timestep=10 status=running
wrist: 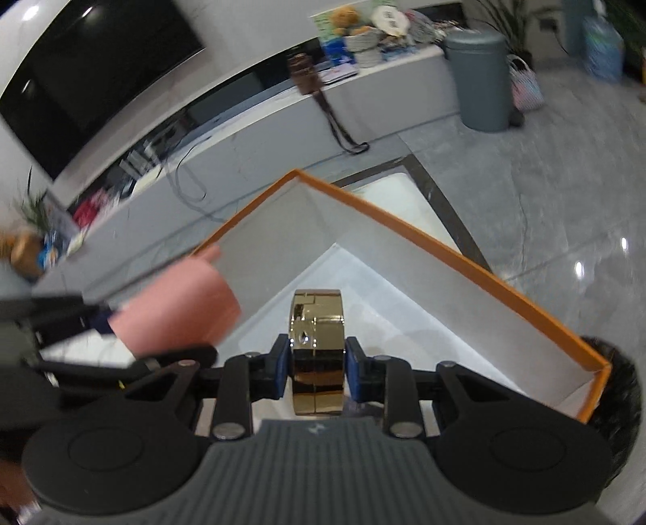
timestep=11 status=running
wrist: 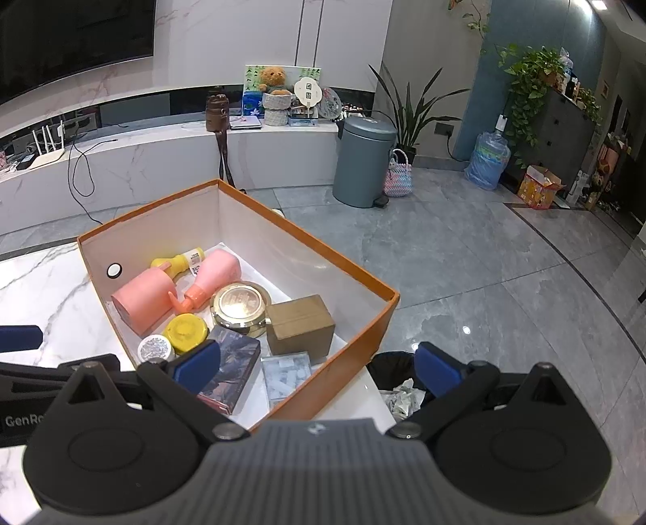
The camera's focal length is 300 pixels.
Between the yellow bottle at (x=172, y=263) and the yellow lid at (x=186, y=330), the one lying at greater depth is the yellow bottle.
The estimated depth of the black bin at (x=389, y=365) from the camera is 63.7 cm.
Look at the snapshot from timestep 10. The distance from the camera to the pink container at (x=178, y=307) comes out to 15.3 cm.
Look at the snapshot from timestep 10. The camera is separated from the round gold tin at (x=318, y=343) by 12.0 cm.
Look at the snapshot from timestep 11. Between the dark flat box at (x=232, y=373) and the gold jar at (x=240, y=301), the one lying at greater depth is the gold jar.
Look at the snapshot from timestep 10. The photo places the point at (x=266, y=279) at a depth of 32.4 cm.
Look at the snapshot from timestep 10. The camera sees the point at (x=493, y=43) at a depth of 68.0 cm.
